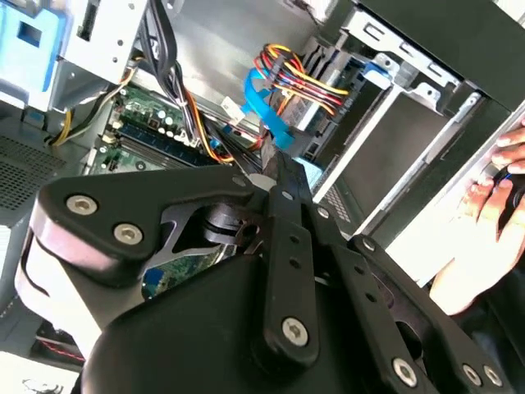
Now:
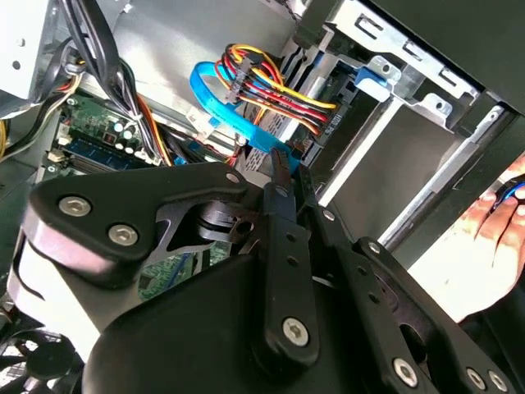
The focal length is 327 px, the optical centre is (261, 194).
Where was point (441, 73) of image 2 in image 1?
[429, 66]
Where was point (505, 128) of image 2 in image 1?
[482, 110]
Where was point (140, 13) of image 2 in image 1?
[183, 17]
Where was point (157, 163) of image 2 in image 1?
[194, 145]
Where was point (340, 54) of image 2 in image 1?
[352, 52]
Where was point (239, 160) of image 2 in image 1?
[265, 142]
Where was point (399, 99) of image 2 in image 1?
[398, 87]
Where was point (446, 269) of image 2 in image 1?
[449, 251]
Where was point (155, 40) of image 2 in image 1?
[194, 40]
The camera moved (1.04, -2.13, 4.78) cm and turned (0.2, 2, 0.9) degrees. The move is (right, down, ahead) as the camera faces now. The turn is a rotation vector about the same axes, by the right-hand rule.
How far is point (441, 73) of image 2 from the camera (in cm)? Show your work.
In image 1: (429, 66)
Lens distortion: small
Without the rotation = (429, 66) rotated by (-0.2, -2, -0.9) degrees = (413, 67)
Disparity in x = 413 - 441 = -28 px
Pixels from centre = 413 - 261 = 152 px
Depth = (focal length * move right - pixels from centre * move ahead) / disparity = (327 * 1.04 - 152 * 4.78) / (-28) = (340.08 - 726.56) / (-28) = -386.48 / (-28) = 13.8 cm
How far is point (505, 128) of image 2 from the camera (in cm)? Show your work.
In image 1: (482, 110)
Lens distortion: small
Without the rotation = (482, 110) rotated by (-0.2, -2, -0.9) degrees = (464, 110)
Disparity in x = 464 - 505 = -41 px
Pixels from centre = 464 - 261 = 203 px
Depth = (focal length * move right - pixels from centre * move ahead) / disparity = (327 * 1.04 - 203 * 4.78) / (-41) = (340.08 - 970.34) / (-41) = -630.26 / (-41) = 15.4 cm
